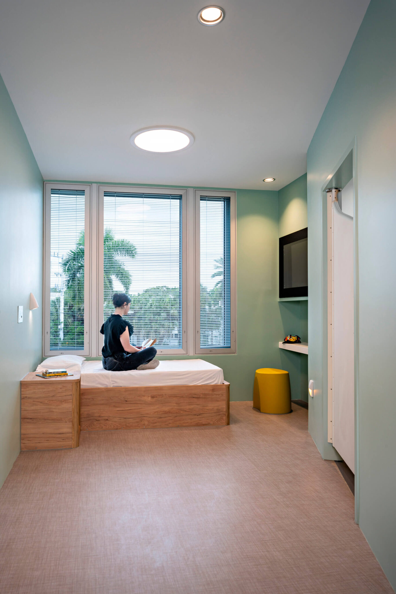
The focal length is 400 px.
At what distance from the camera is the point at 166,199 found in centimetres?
516

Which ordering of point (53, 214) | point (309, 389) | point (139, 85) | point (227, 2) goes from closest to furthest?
point (227, 2)
point (139, 85)
point (309, 389)
point (53, 214)

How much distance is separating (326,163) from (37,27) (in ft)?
6.91

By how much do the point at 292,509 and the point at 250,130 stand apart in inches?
116

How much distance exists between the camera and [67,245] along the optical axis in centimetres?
490

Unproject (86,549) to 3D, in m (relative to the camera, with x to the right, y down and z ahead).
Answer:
(-0.55, 1.25, 2.00)

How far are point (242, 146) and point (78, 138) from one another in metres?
1.51

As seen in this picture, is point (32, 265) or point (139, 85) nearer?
point (139, 85)

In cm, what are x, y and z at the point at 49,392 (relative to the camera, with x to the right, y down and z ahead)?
(-124, 79, 338)

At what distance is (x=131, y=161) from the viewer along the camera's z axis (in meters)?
4.25

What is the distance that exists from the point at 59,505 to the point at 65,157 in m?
3.20

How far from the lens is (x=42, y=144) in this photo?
149 inches

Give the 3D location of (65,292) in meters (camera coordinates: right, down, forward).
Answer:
(-1.59, -0.05, 4.87)

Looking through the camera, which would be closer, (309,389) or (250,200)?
(309,389)

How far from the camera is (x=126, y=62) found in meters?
2.56

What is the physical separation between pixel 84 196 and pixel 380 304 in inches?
157

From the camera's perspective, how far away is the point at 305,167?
175 inches

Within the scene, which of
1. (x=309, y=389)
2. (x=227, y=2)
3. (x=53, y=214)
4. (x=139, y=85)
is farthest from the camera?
(x=53, y=214)

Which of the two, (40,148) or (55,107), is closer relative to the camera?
(55,107)

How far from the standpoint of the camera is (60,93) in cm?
292

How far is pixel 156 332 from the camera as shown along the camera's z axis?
199 inches

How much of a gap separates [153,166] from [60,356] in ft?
7.61

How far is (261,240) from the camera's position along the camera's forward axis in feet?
17.4
